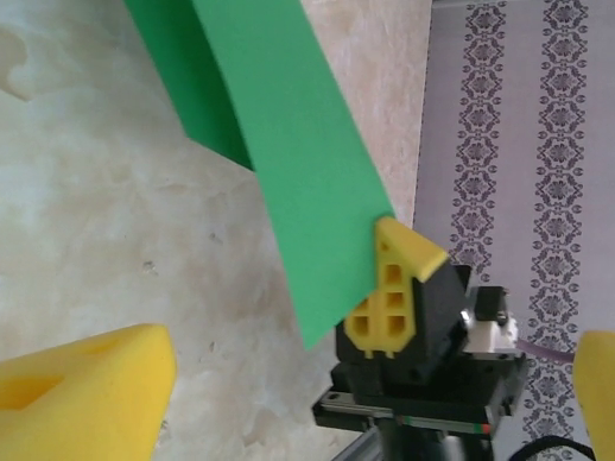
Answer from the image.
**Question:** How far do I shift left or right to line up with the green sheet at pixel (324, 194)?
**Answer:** 2.1 cm left to line up with the green sheet at pixel (324, 194).

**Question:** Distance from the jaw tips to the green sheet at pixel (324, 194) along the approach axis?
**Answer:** Looks like 10.8 cm.

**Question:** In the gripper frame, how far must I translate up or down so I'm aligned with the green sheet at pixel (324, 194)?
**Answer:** In the gripper frame, the vertical correction needed to align with the green sheet at pixel (324, 194) is 2.2 cm down.

